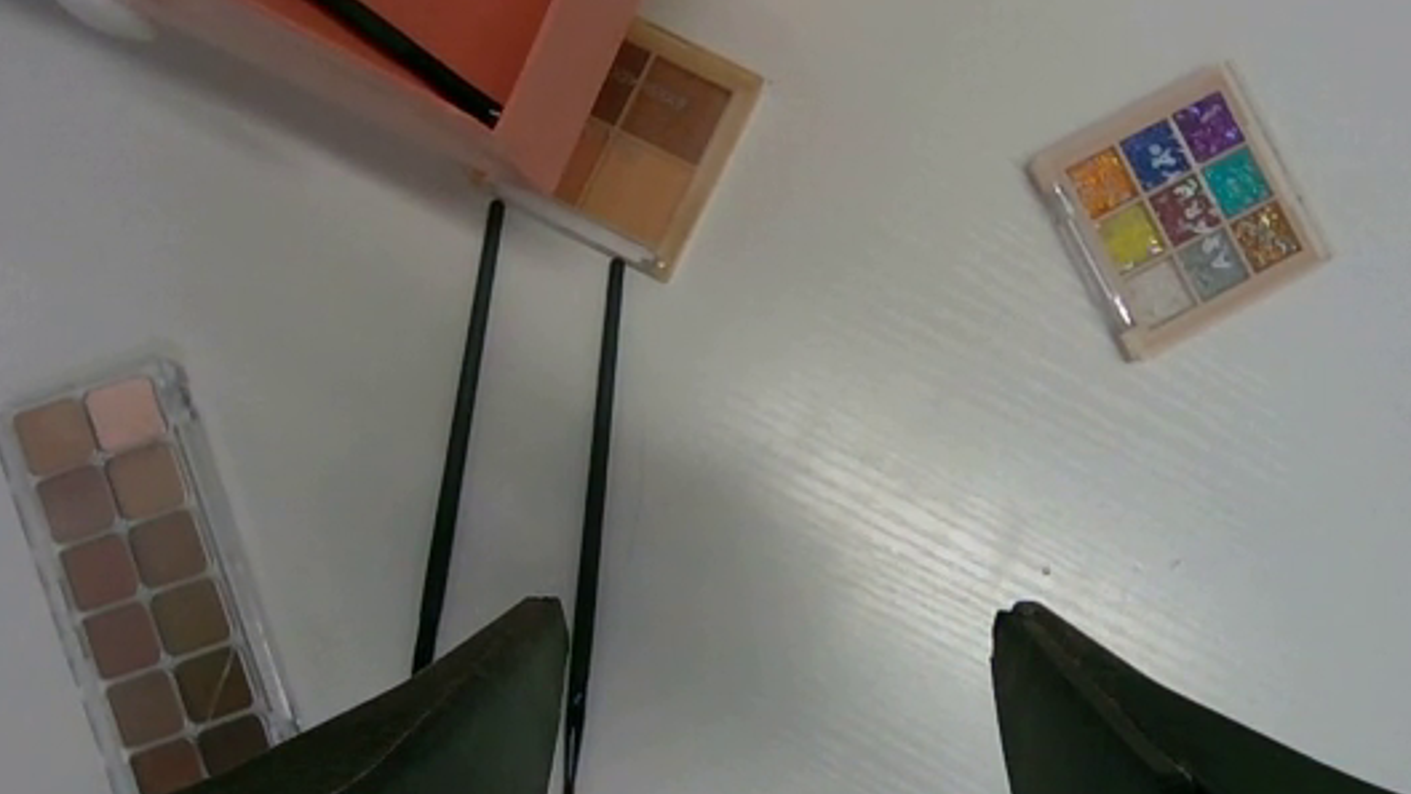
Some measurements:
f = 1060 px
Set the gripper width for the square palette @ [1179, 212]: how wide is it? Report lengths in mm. 72 millimetres
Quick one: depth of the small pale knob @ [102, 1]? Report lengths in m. 0.206 metres
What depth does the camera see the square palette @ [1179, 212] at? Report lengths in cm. 32.5 centimetres
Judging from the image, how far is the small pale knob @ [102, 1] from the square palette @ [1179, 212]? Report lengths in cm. 28.3 centimetres
